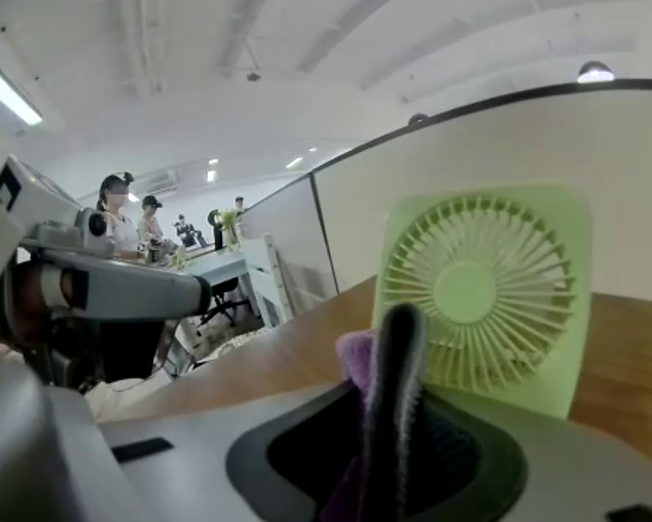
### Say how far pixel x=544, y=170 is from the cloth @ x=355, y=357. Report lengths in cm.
31.4 centimetres

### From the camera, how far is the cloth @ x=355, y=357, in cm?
9.9 centimetres

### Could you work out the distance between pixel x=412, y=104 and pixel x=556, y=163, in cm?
596.1 centimetres

